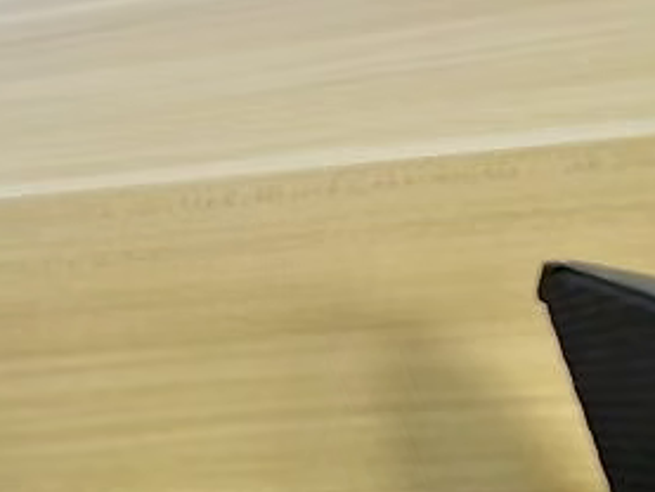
Prompt: Say whether the spot at pixel 41,299 is located less than 5.7 centimetres from the camera that shot this. Return a boolean.
Response: False

Prompt: Not the pixel distance, the real one: how far is the spot at pixel 195,403 from the spot at pixel 601,436 (cm)?
Response: Around 6.0 centimetres, point to point.

Prompt: How far back from the lens is the spot at pixel 339,318 (cm)?
Response: The spot at pixel 339,318 sits about 13.2 centimetres away.

Prompt: How far into the scene is the spot at pixel 195,403, counting from the camera (cm)?
Response: That's 12.0 centimetres.

Prompt: please estimate depth for the spot at pixel 57,476
Measure in cm.
Response: Approximately 11.1 centimetres.

Prompt: What's the camera's distance to the spot at pixel 1,62 (cm)?
Response: 22.0 centimetres, roughly.

Prompt: What is the direct line distance between the spot at pixel 1,62 and the spot at pixel 339,318 (cm)?
Response: That's roughly 15.9 centimetres.

